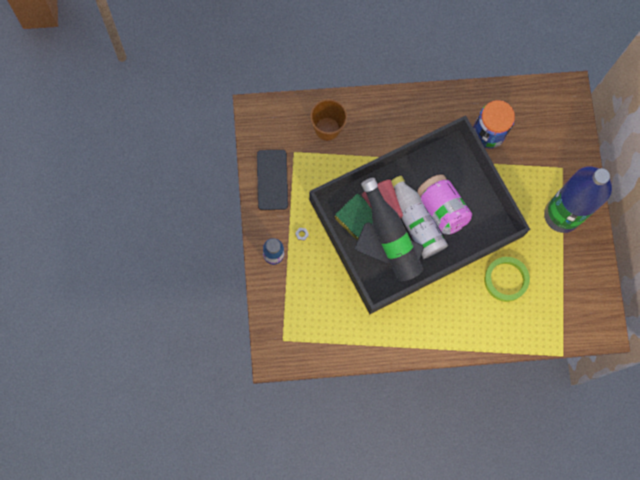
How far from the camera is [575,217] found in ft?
7.54

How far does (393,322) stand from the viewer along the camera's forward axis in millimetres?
2373

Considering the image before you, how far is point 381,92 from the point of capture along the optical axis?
8.198 ft

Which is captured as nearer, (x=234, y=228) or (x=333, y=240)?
(x=333, y=240)

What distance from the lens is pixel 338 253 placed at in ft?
7.81

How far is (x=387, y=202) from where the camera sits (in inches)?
92.12

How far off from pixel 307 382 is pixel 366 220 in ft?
2.77

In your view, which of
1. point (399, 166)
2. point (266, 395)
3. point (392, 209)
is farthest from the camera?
point (266, 395)

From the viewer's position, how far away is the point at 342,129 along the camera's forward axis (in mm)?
2474

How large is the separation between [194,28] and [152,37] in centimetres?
13.4

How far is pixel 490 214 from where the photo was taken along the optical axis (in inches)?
95.87

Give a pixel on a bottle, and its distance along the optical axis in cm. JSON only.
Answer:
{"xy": [273, 251], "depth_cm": 230.4}

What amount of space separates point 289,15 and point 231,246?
76.8 cm

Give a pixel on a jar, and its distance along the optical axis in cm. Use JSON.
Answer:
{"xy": [494, 123], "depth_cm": 236.2}

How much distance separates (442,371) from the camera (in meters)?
3.10

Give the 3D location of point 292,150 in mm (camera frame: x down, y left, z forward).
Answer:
(-208, 64, 2458)

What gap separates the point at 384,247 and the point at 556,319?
436mm

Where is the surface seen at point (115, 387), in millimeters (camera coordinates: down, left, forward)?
(426, 591, 3061)

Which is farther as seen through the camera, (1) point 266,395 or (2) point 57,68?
(2) point 57,68
